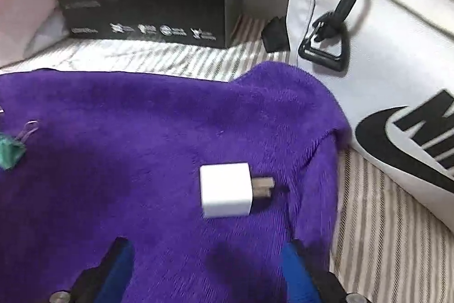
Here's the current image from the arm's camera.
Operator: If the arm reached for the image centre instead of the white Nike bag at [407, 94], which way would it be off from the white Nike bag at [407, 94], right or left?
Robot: Left.
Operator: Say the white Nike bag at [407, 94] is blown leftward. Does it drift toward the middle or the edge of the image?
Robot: The middle.
